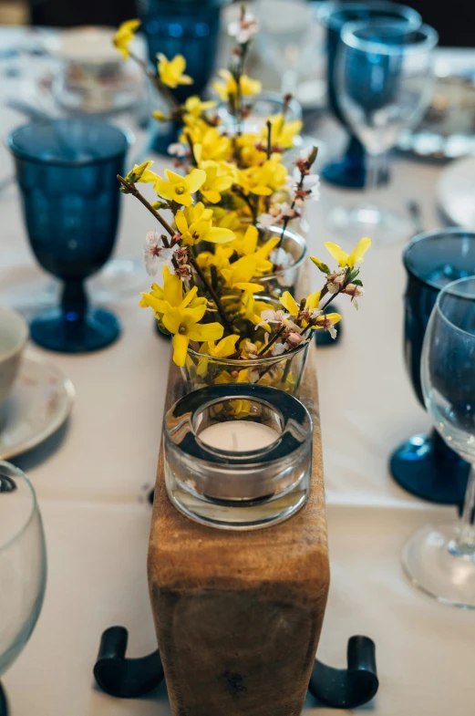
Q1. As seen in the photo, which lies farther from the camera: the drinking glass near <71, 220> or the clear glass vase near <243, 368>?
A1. The drinking glass.

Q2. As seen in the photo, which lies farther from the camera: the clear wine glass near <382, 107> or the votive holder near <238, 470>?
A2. The clear wine glass.

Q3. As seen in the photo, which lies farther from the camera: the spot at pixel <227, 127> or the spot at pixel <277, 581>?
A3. The spot at pixel <227, 127>.

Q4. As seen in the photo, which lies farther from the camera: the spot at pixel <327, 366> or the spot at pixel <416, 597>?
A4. The spot at pixel <327, 366>.

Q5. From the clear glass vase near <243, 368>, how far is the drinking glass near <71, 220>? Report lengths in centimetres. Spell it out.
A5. Thirty centimetres.

